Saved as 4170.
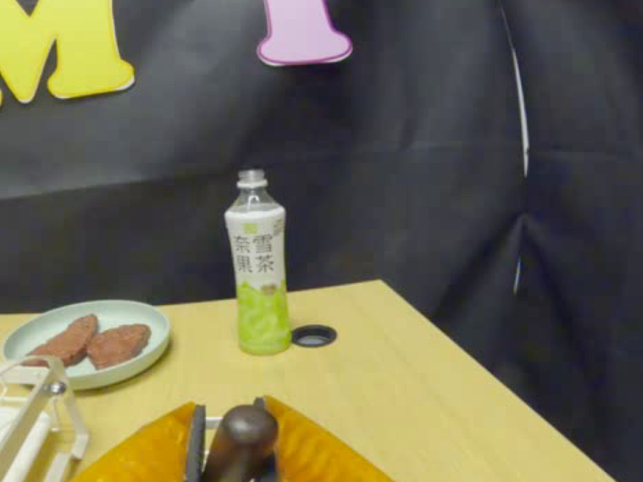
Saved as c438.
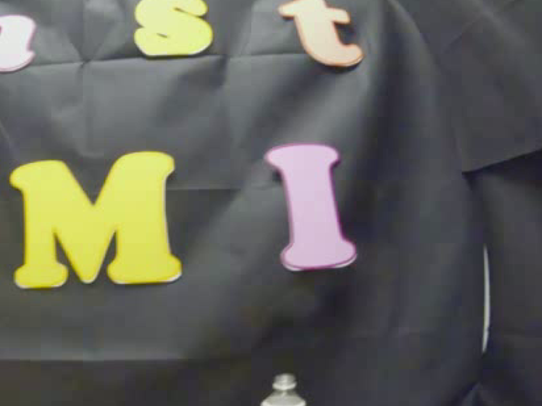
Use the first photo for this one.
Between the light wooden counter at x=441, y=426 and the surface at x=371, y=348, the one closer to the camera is the light wooden counter at x=441, y=426.
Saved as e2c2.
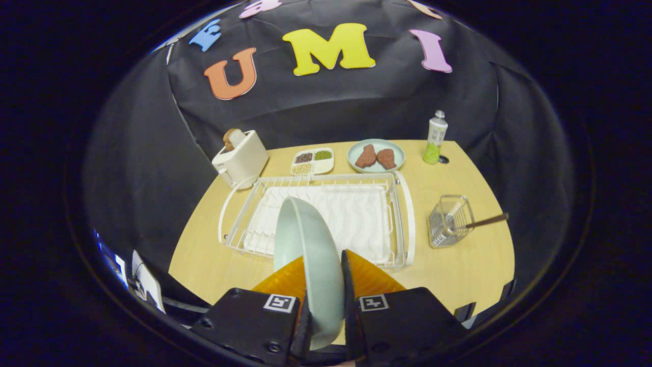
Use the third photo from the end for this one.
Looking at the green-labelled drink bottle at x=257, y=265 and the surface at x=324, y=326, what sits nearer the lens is the green-labelled drink bottle at x=257, y=265.
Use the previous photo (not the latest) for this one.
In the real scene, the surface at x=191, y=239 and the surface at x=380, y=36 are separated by 0.791 metres, point to point.
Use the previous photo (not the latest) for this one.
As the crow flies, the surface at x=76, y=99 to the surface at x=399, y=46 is 0.825 metres.
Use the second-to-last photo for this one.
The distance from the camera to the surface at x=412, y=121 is 0.973 metres.
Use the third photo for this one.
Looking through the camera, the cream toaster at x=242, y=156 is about 0.506 metres away.
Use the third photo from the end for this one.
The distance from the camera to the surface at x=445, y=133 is 0.766 metres.
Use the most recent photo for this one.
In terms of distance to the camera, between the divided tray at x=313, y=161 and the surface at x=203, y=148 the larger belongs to the surface at x=203, y=148.
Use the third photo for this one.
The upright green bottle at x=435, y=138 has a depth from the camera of 0.423 metres.
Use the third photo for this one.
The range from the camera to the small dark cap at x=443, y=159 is 0.515 metres.
